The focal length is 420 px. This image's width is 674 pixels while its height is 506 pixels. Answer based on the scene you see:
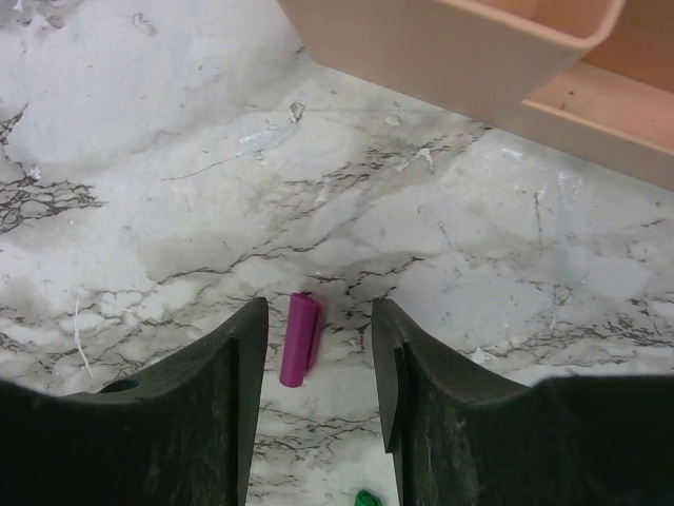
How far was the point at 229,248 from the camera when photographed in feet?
0.621

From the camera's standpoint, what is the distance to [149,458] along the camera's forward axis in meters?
0.056

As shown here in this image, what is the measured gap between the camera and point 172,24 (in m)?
0.179

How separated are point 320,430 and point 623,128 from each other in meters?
0.178

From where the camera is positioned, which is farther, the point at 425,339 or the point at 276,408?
the point at 276,408

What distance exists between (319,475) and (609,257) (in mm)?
163

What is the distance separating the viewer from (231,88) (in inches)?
7.08

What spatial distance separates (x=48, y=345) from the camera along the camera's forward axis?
209mm

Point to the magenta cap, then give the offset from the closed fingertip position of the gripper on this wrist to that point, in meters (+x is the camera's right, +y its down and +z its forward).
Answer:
(301, 338), offset (-0.010, 0.019, 0.033)

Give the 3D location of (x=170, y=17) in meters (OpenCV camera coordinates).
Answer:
(-0.074, -0.104, 0.179)

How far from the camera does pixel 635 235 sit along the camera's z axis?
166mm

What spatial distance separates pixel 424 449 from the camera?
0.068m

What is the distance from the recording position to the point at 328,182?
7.07 inches

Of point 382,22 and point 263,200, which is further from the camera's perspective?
point 263,200

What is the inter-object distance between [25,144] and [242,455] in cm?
18.7

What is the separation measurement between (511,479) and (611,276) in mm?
159

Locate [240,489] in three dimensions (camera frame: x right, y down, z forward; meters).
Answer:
(-0.024, 0.057, 0.099)

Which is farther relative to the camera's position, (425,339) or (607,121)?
(607,121)
